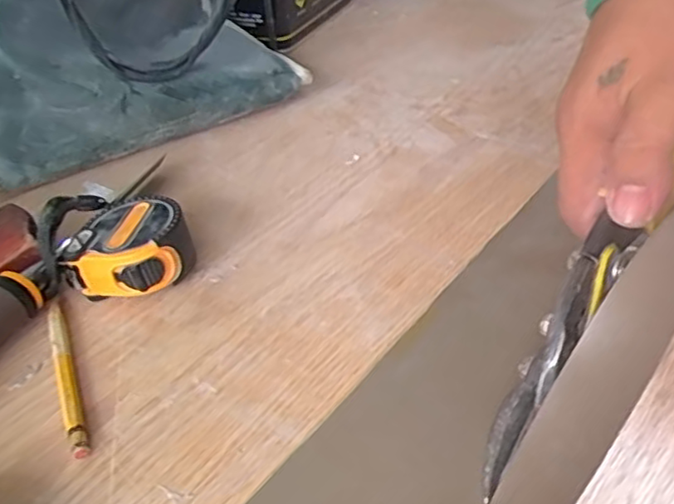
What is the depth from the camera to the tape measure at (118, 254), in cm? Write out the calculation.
Edge pixels: (61, 271), (188, 229)
Real span parallel to the image plane: about 7.6 cm
Span in the image = sqrt((188 - 61)^2 + (271 - 229)^2) = 134 px
Focal length: about 650 px
Distance from the camera = focal length * real span / span in the image = 650 * 7.6 / 134 = 36.9 cm
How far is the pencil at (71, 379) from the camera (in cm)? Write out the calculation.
Edge pixels: (52, 301), (82, 458)
Real span parallel to the image plane: about 7.9 cm
Span in the image = sqrt((82 - 52)^2 + (458 - 301)^2) = 160 px
Distance from the camera = focal length * real span / span in the image = 650 * 7.9 / 160 = 32.1 cm
